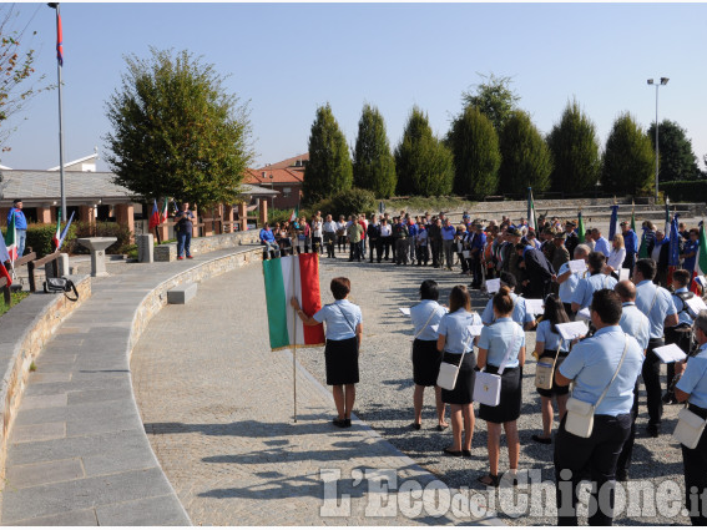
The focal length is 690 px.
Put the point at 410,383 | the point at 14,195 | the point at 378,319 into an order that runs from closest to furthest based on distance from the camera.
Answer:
the point at 410,383
the point at 378,319
the point at 14,195

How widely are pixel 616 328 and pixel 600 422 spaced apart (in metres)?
0.68

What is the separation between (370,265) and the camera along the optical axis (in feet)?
84.3

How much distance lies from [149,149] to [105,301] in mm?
12542

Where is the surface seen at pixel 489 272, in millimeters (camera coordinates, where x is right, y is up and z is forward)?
(3317, -182, 16874)

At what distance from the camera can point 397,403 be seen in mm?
8709

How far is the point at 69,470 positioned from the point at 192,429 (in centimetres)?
212

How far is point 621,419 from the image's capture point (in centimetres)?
496

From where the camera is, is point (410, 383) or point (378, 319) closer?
point (410, 383)

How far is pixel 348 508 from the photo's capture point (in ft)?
18.6

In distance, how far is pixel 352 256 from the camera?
89.4 ft

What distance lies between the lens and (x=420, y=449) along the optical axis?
23.3 feet

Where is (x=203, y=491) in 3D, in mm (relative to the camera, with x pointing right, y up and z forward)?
(-1310, -1986, 5988)

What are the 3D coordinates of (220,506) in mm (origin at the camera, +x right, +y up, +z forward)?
(-1108, -2008, 5684)

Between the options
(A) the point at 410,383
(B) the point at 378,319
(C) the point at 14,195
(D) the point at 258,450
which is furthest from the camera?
(C) the point at 14,195

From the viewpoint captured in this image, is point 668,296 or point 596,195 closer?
point 668,296

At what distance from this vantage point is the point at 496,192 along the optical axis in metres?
56.7

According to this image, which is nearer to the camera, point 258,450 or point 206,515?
point 206,515

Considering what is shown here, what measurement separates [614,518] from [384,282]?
1517 centimetres

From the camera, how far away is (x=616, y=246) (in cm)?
1194

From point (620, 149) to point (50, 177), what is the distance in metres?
43.4

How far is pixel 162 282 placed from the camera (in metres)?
17.1

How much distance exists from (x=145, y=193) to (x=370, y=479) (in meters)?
22.1
